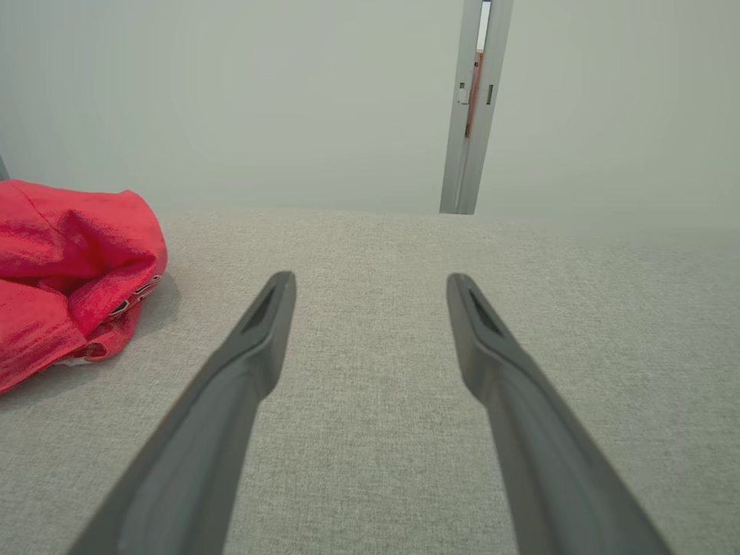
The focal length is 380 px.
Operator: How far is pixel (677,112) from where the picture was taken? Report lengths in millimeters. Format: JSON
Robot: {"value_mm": 709}
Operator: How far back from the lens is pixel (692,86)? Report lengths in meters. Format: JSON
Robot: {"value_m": 0.685}
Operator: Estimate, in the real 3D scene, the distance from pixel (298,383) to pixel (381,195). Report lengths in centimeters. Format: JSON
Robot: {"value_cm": 62.7}
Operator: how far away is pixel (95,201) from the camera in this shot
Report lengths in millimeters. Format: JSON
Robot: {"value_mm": 262}
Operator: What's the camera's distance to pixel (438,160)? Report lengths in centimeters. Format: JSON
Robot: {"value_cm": 77.7}
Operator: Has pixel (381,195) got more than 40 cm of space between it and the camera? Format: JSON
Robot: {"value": true}
